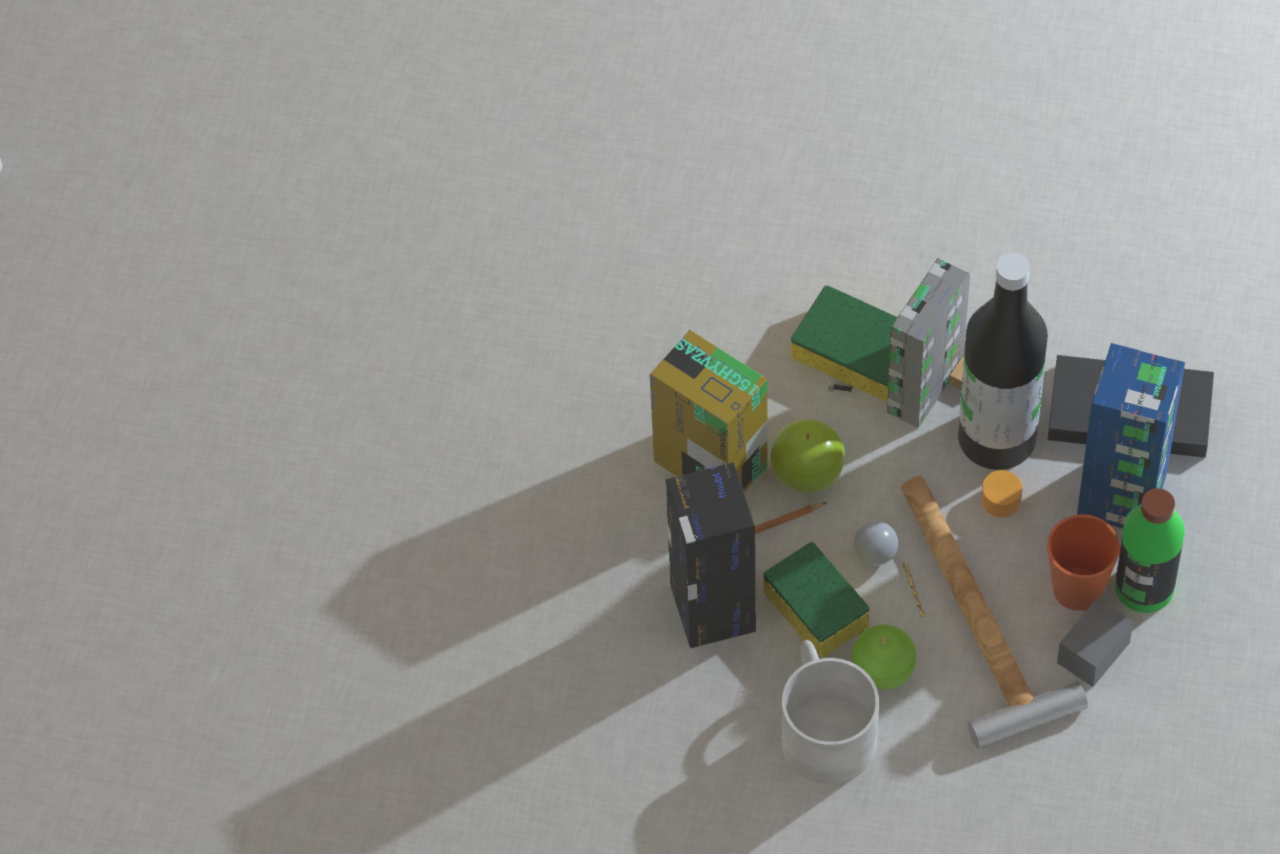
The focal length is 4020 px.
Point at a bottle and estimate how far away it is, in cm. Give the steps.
Pixel: (1150, 553)
Edge pixels: (1121, 545), (1180, 555)
Size in the image = sqrt((1180 - 1121)**2 + (555 - 545)**2) = 60 px
True size ~ 5.5 cm
Distance from the camera = focal length * true size / size in the image = 4020 * 5.5 / 60 = 368.5 cm
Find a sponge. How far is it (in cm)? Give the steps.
Pixel: (816, 599)
Edge pixels: (782, 560), (849, 638)
Size in the image = sqrt((849 - 782)**2 + (638 - 560)**2) = 103 px
True size ~ 9.8 cm
Distance from the camera = focal length * true size / size in the image = 4020 * 9.8 / 103 = 382.5 cm
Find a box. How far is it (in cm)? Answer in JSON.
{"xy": [711, 554], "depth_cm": 364.3}
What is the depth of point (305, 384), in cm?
395.0
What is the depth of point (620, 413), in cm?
392.2
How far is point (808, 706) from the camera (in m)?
3.748
